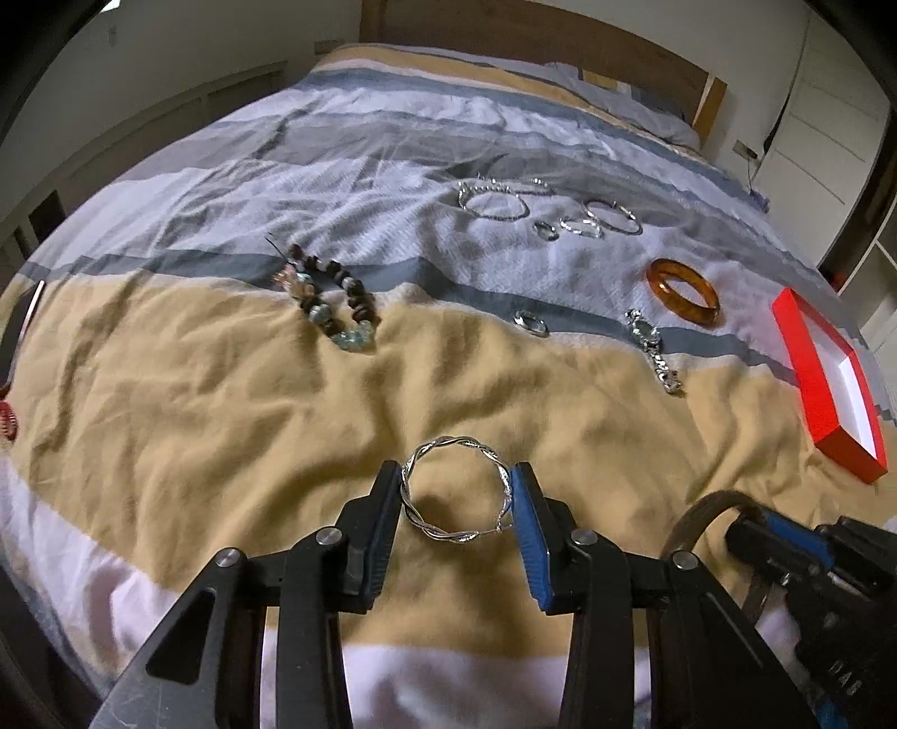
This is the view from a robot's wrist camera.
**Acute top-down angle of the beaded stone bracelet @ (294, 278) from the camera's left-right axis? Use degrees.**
45

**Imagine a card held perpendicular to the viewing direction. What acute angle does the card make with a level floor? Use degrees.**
37

